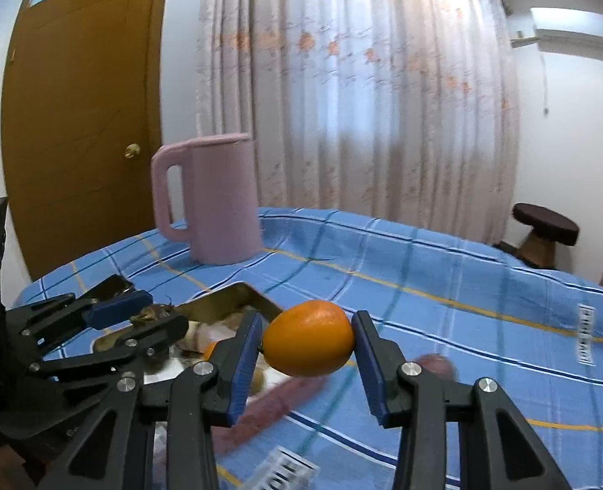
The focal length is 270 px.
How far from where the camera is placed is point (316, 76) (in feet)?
3.165

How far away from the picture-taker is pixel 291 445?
165 mm

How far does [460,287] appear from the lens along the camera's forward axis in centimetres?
32.0

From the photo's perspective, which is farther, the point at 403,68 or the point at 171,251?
the point at 403,68

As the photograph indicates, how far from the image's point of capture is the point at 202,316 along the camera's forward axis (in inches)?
11.24

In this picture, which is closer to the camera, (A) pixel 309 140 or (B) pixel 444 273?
(B) pixel 444 273

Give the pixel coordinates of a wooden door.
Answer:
(80, 114)

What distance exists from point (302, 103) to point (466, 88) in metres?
1.205

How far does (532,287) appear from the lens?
26.0cm

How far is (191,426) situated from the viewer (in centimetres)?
5.1

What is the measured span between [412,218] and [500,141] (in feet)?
3.865

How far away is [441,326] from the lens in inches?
11.13

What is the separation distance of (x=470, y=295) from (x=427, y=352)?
123mm

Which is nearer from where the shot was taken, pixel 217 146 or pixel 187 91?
pixel 217 146

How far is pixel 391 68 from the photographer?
1.077 meters

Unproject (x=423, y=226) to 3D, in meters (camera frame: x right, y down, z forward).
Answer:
(0.727, -0.110, 1.469)

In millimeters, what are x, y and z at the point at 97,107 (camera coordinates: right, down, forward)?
(-800, -539, 707)

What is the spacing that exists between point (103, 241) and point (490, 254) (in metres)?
1.244
